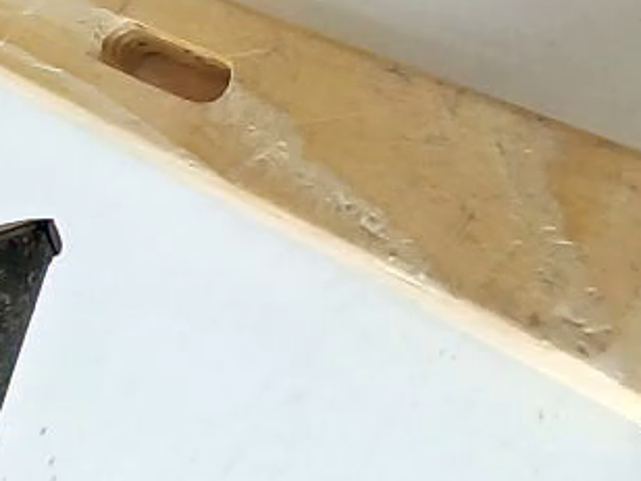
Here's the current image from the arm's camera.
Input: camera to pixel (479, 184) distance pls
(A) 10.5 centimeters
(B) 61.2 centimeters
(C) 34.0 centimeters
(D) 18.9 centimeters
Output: (A) 10.5 centimeters
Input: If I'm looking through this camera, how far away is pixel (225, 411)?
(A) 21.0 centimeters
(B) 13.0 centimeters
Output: (B) 13.0 centimeters
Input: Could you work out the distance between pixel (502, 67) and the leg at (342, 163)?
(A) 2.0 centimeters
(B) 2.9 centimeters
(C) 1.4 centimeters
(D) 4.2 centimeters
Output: (D) 4.2 centimeters
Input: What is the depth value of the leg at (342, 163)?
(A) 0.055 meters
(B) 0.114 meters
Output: (B) 0.114 meters
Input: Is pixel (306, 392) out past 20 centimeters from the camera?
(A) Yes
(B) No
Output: (B) No
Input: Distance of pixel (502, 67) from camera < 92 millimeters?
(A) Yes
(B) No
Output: (B) No
